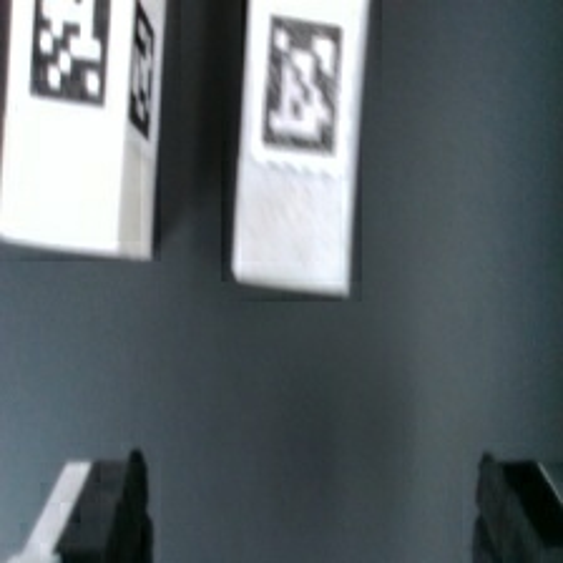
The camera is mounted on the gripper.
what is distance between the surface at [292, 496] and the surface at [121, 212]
76 mm
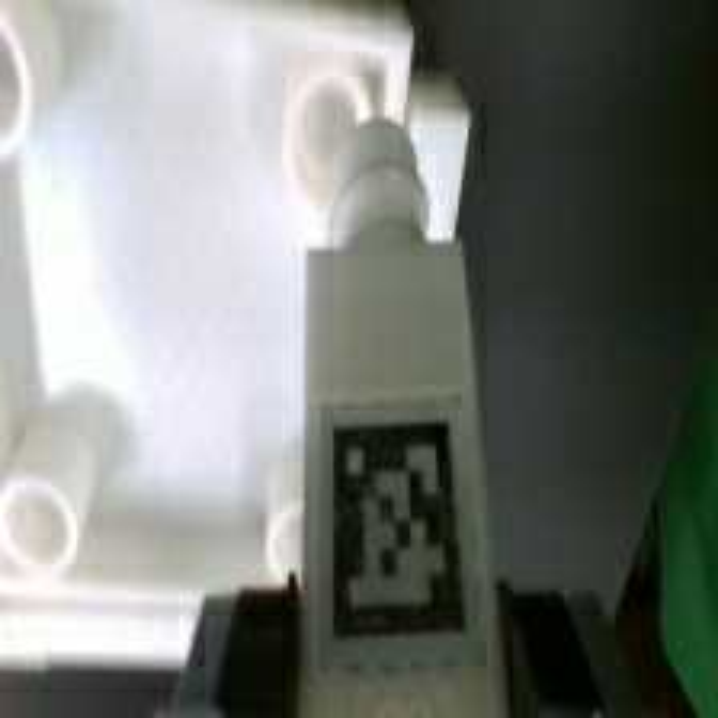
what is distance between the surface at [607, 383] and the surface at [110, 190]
232 mm
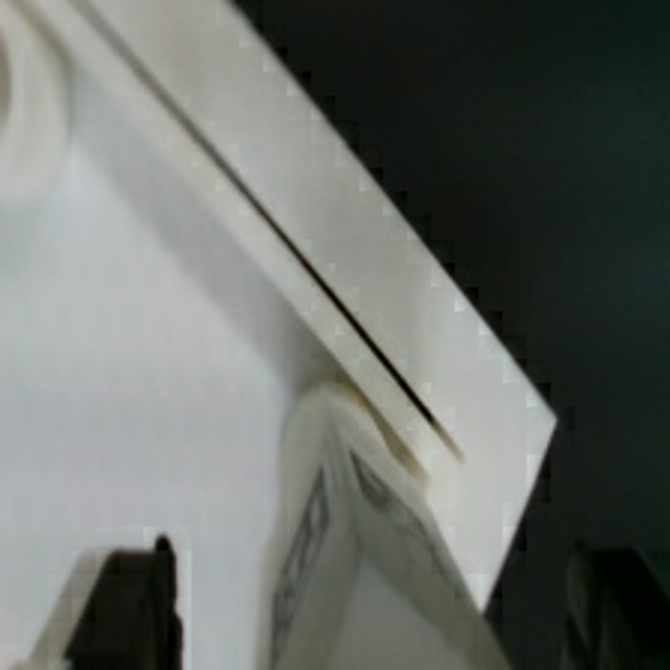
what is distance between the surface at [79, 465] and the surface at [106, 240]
40 mm
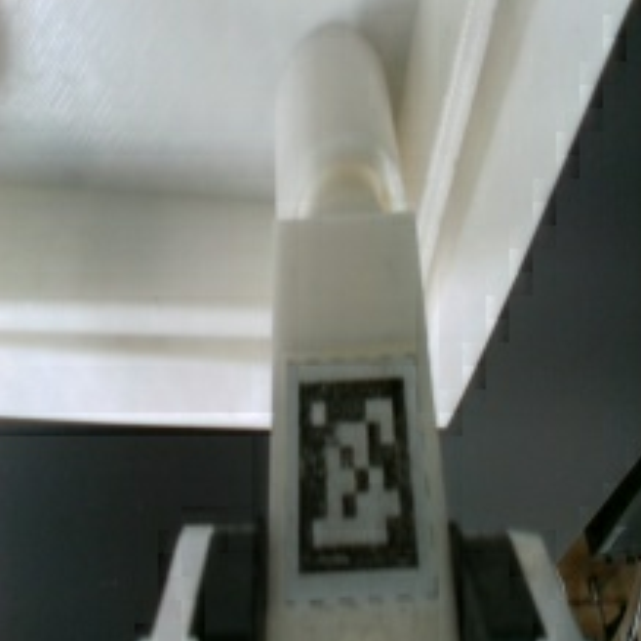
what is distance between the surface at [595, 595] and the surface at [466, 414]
2421 mm
